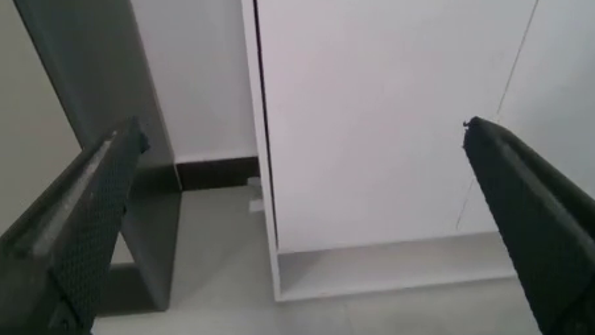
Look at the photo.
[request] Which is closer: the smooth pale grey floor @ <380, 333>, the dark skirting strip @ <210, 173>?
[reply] the smooth pale grey floor
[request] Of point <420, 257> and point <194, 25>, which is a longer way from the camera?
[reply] point <420, 257>
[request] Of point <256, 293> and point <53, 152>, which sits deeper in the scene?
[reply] point <256, 293>
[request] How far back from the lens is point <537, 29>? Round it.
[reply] 38 cm
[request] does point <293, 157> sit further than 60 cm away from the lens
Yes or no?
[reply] no
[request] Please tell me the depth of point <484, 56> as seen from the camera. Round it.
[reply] 38 cm
